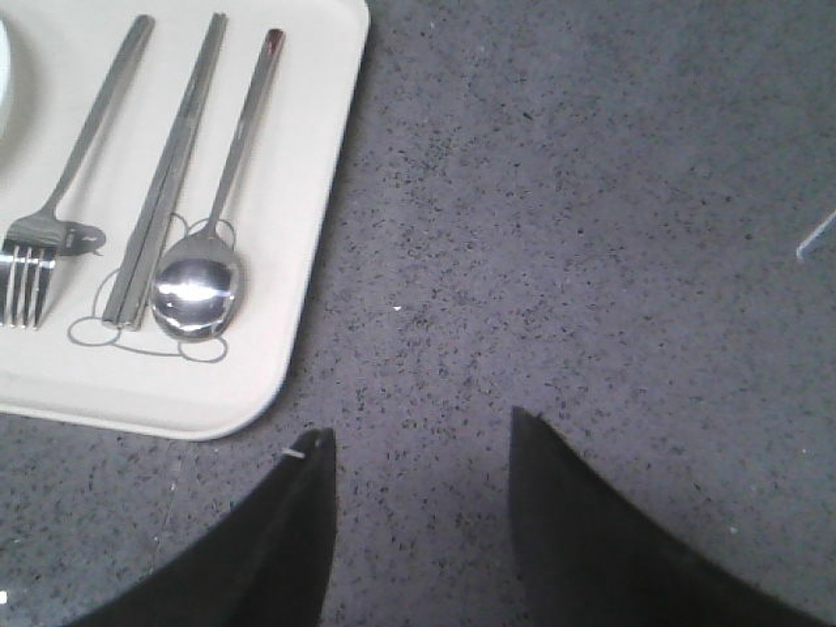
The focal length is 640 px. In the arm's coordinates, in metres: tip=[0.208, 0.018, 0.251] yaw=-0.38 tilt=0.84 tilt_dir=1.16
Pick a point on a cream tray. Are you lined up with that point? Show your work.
Cream tray: pixel (282, 282)
Spot straight below the gripper: (421, 560)
Gap right in the image ~ -0.061 m
Gap up in the image ~ 0.118 m
Image right, in the arm's axes = (cos(yaw), sin(yaw)) = (cos(-0.38), sin(-0.38)) = (0.929, -0.371)
Image up, in the arm's axes = (-sin(yaw), cos(yaw)) = (0.371, 0.929)
Move = gap right * image right + gap up * image up = -0.061 * (0.929, -0.371) + 0.118 * (0.371, 0.929) = (-0.013, 0.132) m
Target = tip + move = (0.208, 0.018) + (-0.013, 0.132) = (0.195, 0.150) m
Distance to move = sqrt((-0.013)**2 + 0.132**2) = 0.133 m
Lined up (within 0.02 m)? 0.133 >= 0.02, so no
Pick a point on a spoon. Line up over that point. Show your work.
Spoon: pixel (199, 288)
Spot straight below the gripper: (421, 560)
Gap right in the image ~ -0.096 m
Gap up in the image ~ 0.114 m
Image right, in the arm's axes = (cos(yaw), sin(yaw)) = (cos(-0.38), sin(-0.38)) = (0.929, -0.371)
Image up, in the arm's axes = (-sin(yaw), cos(yaw)) = (0.371, 0.929)
Move = gap right * image right + gap up * image up = -0.096 * (0.929, -0.371) + 0.114 * (0.371, 0.929) = (-0.047, 0.142) m
Target = tip + move = (0.208, 0.018) + (-0.047, 0.142) = (0.161, 0.160) m
Distance to move = sqrt((-0.047)**2 + 0.142**2) = 0.150 m
Already lined up (within 0.02 m)? 0.150 >= 0.02, so no
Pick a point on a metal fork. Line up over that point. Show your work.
Metal fork: pixel (37, 231)
Spot straight below the gripper: (421, 560)
Gap right in the image ~ -0.170 m
Gap up in the image ~ 0.140 m
Image right, in the arm's axes = (cos(yaw), sin(yaw)) = (cos(-0.38), sin(-0.38)) = (0.929, -0.371)
Image up, in the arm's axes = (-sin(yaw), cos(yaw)) = (0.371, 0.929)
Move = gap right * image right + gap up * image up = -0.170 * (0.929, -0.371) + 0.140 * (0.371, 0.929) = (-0.106, 0.193) m
Target = tip + move = (0.208, 0.018) + (-0.106, 0.193) = (0.102, 0.211) m
Distance to move = sqrt((-0.106)**2 + 0.193**2) = 0.220 m
Already lined up (within 0.02 m)? 0.220 >= 0.02, so no
